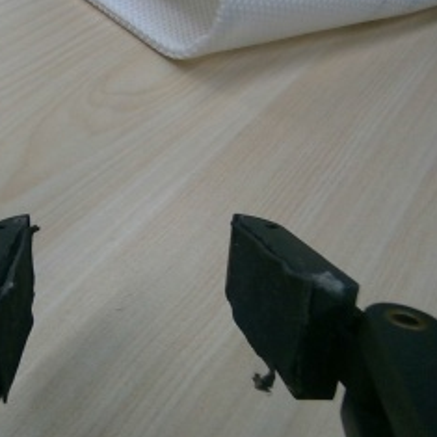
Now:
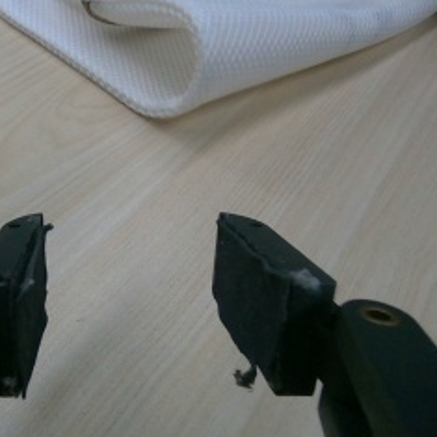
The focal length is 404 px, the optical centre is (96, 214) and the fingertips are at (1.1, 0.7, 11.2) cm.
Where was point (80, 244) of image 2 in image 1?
[118, 233]
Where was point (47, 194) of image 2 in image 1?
[82, 182]
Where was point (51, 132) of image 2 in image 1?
[84, 120]
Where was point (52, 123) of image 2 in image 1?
[84, 110]
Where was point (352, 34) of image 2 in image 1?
[384, 0]
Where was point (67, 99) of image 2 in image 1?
[99, 87]
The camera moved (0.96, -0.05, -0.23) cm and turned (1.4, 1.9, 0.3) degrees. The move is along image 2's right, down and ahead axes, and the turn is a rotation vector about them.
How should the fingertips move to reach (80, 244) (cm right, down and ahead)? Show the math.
In image 1: (118, 233)
Lens distortion: small
With the camera's turn undone = (118, 233) rotated by (-1.4, -1.9, -0.3) degrees = (105, 243)
Shift in x = 105 − 80 = 25 px
Pixels from centre = 105 − 96 = 9 px
Depth = (focal length × move right − pixels from centre × move ahead) ÷ shift = (404 × 0.96 − 9 × (-0.23)) ÷ 25 = (387.84 − (-2.07)) ÷ 25 = 389.91 ÷ 25 = 15.6 cm
Right of the camera = (x − centre x) × depth ÷ focal length = (80 − 96) × 15.6 ÷ 404 = -0.6 cm
Down from the camera = (y − centre y) × depth ÷ focal length = (244 − 214) × 15.6 ÷ 404 = 1.2 cm
Offset = (right, down, depth) − fingertips = (-0.6, 1.2, 15.6) − (1.1, 0.7, 11.2) = (-1.7, 0.5, 4.4) cm
Between the fingers? no
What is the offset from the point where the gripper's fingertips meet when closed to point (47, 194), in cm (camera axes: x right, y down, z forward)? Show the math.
In image 1: (82, 182)
Lens distortion: small
With the camera's turn undone = (82, 182) rotated by (-1.4, -1.9, -0.3) degrees = (68, 192)
Shift in x = 68 − 47 = 21 px
Pixels from centre = 68 − 96 = -28 px
Depth = (focal length × move right − pixels from centre × move ahead) ÷ shift = (404 × 0.96 − (-28) × (-0.23)) ÷ 21 = (387.84 − 6.44) ÷ 21 = 381.4 ÷ 21 = 18.2 cm
Right of the camera = (x − centre x) × depth ÷ focal length = (47 − 96) × 18.2 ÷ 404 = -2.2 cm
Down from the camera = (y − centre y) × depth ÷ focal length = (194 − 214) × 18.2 ÷ 404 = -0.9 cm
Offset = (right, down, depth) − fingertips = (-2.2, -0.9, 18.2) − (1.1, 0.7, 11.2) = (-3.3, -1.6, 7.0) cm
Between the fingers? no
